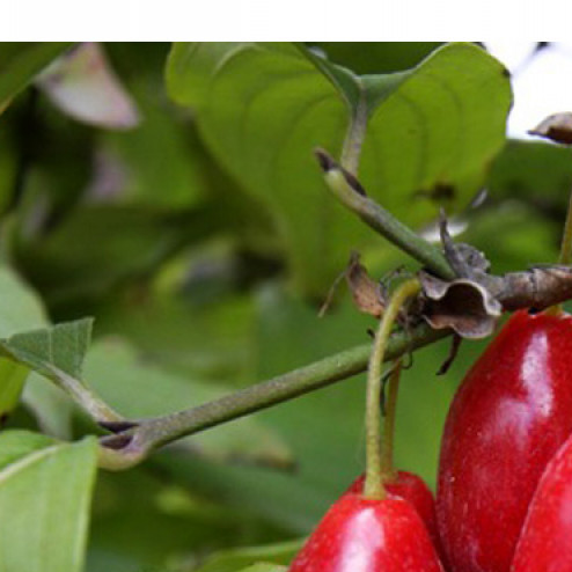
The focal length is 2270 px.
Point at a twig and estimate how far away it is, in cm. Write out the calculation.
Position in the image: (249, 398)
Edges: (100, 457), (447, 332)
Size in the image = √((447 − 100)² + (457 − 332)²) = 369 px
True size ≈ 2.2 cm
Distance = focal length × true size ÷ size in the image = 2270 × 2.2 ÷ 369 = 13.5 cm
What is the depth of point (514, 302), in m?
0.139
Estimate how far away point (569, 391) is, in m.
0.141
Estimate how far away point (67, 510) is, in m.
0.128
